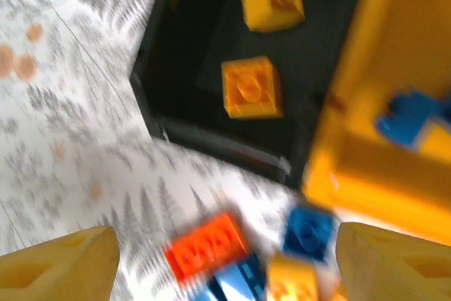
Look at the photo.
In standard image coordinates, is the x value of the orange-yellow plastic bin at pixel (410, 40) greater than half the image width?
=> yes
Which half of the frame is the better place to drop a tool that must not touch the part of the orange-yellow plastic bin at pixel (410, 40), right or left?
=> left
